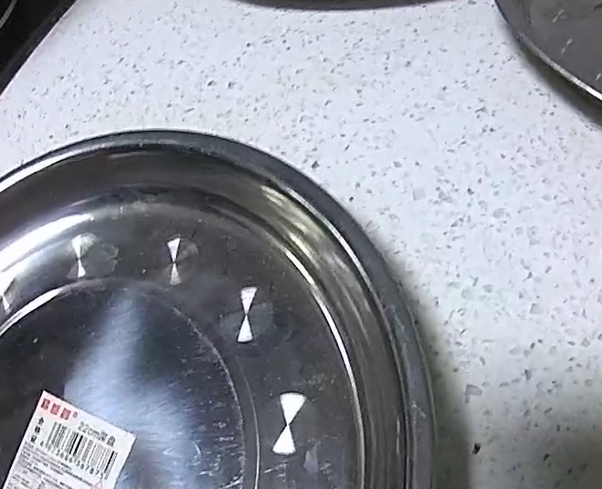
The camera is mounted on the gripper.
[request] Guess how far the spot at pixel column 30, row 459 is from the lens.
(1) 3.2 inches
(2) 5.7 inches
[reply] 2
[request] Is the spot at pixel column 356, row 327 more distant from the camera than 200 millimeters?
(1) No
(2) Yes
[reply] 1
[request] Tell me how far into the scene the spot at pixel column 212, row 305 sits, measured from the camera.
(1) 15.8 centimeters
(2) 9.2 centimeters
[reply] 1
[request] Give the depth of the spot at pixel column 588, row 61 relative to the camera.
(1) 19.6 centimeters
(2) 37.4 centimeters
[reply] 1
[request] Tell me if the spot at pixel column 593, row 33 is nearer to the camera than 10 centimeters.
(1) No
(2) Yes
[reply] 1
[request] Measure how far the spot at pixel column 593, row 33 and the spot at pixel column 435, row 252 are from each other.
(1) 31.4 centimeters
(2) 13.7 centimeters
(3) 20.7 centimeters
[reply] 2
